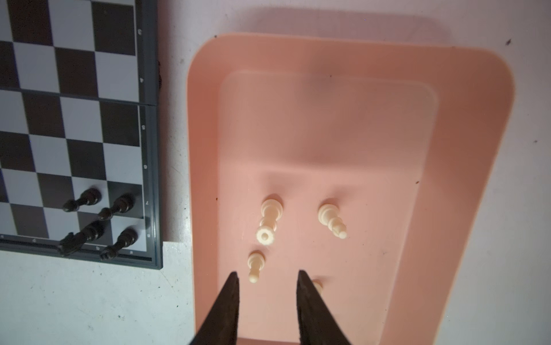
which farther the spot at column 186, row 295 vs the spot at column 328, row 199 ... the spot at column 186, row 295
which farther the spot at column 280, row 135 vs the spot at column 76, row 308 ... the spot at column 76, row 308
